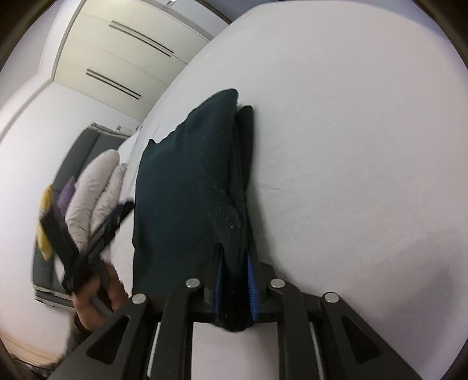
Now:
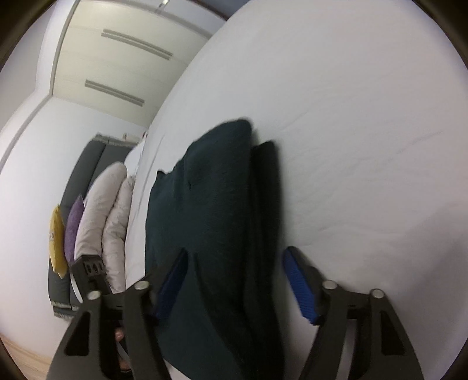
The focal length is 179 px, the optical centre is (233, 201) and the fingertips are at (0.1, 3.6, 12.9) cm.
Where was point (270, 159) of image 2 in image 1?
[248, 116]
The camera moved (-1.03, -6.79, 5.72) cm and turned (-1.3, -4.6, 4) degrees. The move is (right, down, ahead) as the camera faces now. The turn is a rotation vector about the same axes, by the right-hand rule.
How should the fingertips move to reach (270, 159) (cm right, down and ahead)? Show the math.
Same point in image 1: (248, 116)
Lens distortion: too large to triangulate
Estimated depth ≈ 13.4 cm
Right of the camera ≈ 2.9 cm
Down from the camera ≈ -3.3 cm
Offset = (right, down, depth) - fingertips = (2.9, -3.3, 13.4) - (0.1, 3.6, 12.9) = (2.8, -6.9, 0.5) cm
Between the fingers? no
